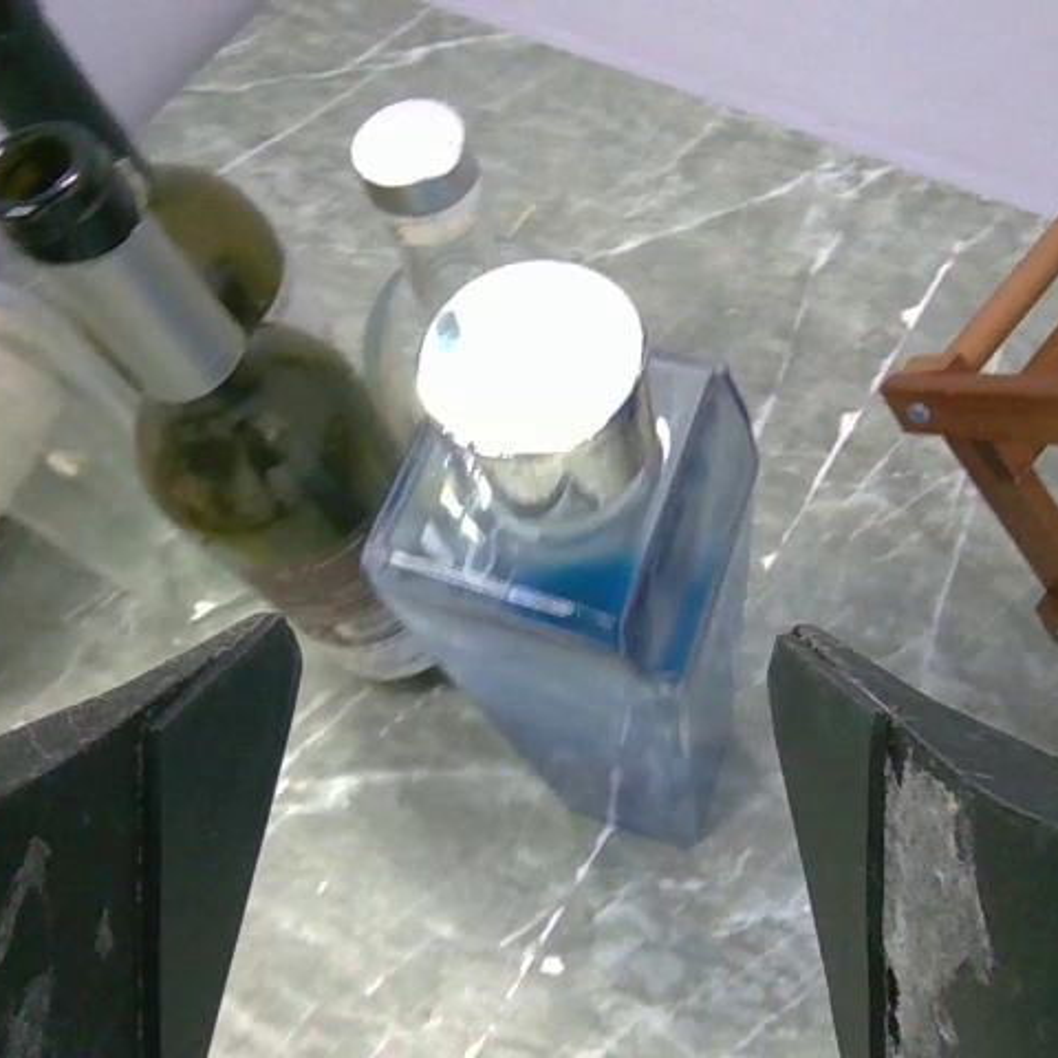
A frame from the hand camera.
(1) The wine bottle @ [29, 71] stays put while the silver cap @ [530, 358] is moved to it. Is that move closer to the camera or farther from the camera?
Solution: farther
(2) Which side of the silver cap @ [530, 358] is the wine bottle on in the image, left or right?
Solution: left
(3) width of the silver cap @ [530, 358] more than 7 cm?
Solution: no
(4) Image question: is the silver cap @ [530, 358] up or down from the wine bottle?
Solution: down
